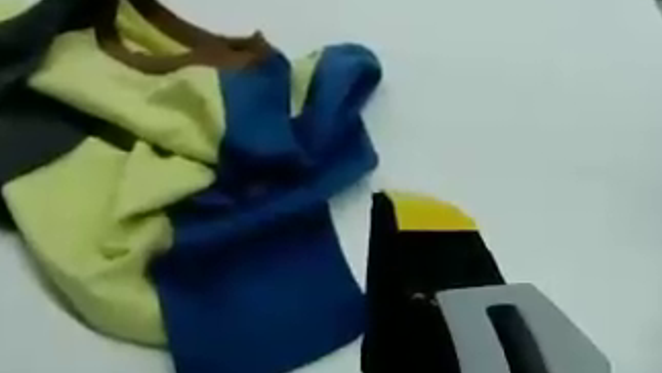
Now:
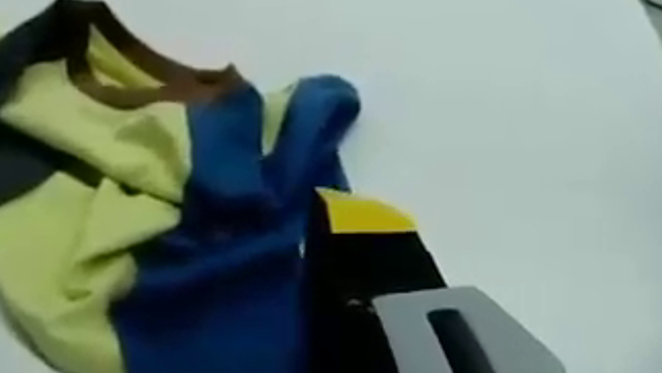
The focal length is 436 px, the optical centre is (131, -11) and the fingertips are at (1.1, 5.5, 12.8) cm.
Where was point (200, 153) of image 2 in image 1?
[234, 115]
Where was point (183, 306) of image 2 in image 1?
[219, 263]
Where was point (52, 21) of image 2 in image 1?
out of view
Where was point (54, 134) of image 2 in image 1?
[85, 99]
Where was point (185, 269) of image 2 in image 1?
[220, 226]
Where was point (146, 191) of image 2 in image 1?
[179, 153]
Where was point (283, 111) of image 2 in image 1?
[310, 76]
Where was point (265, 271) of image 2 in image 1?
[298, 226]
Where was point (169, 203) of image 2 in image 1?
[202, 164]
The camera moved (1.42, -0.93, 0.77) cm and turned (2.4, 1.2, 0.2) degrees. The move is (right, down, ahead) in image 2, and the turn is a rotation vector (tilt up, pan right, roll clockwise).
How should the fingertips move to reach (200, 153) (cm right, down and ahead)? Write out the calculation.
In image 1: (234, 115)
Lens distortion: small
With the camera's turn undone = (234, 115) rotated by (-2.4, -1.2, -0.2) degrees = (226, 134)
Parallax in x = 226 − 200 = 26 px
Pixels from centre = 226 − 131 = 95 px
Depth = (focal length × move right − pixels from centre × move ahead) / parallax = (436 × 1.42 − 95 × 0.77) / 26 = (619.12 − 73.15) / 26 = 545.97 / 26 = 21.0 cm
Right of the camera ≈ 3.6 cm
Down from the camera ≈ 8.4 cm
From the fingertips = (right, down, depth) − fingertips = (3.6, 8.4, 21.0) − (1.1, 5.5, 12.8) = (2.5, 2.9, 8.2) cm
Between the fingers? no
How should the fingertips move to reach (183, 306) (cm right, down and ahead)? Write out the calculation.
In image 1: (219, 263)
Lens distortion: too large to triangulate
Depth by eye ≈ 15.2 cm
Right of the camera ≈ 2.3 cm
Down from the camera ≈ 13.8 cm
From the fingertips = (right, down, depth) − fingertips = (2.3, 13.8, 15.2) − (1.1, 5.5, 12.8) = (1.2, 8.3, 2.4) cm
Between the fingers? no
